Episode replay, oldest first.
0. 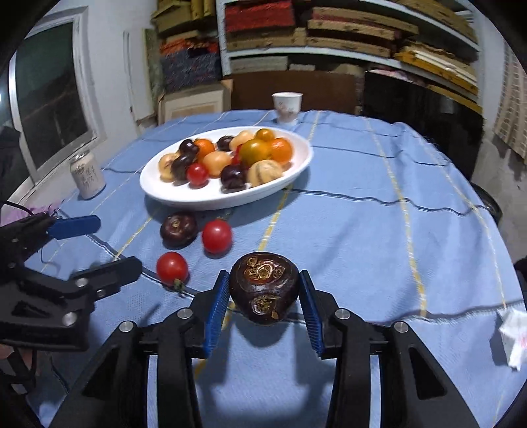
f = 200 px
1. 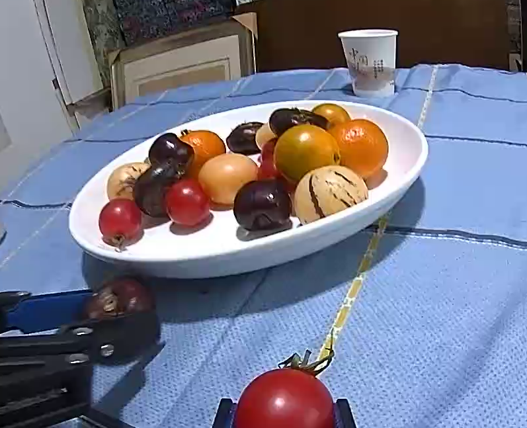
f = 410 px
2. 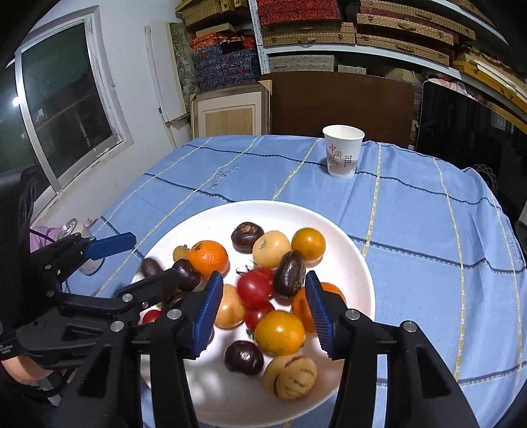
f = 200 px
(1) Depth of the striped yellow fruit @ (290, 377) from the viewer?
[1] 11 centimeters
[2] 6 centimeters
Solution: [1]
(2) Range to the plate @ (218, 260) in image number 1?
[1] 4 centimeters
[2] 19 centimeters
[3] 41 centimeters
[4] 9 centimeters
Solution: [2]
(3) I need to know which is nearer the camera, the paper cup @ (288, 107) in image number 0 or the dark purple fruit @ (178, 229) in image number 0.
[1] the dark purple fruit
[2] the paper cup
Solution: [1]
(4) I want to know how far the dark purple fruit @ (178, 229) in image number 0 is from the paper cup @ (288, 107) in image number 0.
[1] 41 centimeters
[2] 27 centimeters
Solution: [1]
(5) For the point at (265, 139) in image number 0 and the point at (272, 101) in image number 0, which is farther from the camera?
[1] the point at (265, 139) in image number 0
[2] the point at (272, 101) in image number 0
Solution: [2]
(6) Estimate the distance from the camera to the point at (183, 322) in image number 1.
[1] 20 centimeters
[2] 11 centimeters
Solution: [1]
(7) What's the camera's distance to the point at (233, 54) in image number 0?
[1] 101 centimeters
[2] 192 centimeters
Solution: [1]
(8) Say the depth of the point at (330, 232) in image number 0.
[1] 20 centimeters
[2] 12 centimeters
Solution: [1]
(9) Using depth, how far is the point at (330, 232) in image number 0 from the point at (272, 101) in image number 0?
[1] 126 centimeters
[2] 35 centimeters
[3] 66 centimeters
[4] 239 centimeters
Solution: [1]
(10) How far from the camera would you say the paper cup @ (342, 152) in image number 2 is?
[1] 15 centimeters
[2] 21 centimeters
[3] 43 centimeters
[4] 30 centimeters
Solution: [4]
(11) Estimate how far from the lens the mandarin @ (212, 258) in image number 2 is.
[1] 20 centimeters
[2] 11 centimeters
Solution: [1]
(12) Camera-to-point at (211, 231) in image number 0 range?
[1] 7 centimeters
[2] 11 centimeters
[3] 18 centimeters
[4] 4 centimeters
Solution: [3]
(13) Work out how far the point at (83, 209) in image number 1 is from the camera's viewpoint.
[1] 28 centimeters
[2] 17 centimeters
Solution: [1]
